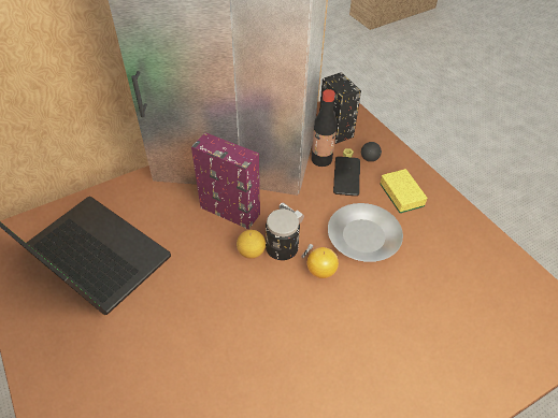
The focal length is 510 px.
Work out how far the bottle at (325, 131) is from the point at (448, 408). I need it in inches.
28.1 inches.
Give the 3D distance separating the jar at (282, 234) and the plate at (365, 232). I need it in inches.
9.7 inches.
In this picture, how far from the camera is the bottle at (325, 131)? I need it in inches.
53.3 inches.
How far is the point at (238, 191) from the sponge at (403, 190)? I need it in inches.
17.5 inches.
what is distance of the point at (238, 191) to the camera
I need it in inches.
47.6 inches.
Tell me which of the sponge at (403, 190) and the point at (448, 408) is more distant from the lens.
The sponge at (403, 190).
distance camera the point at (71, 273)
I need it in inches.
46.8 inches.
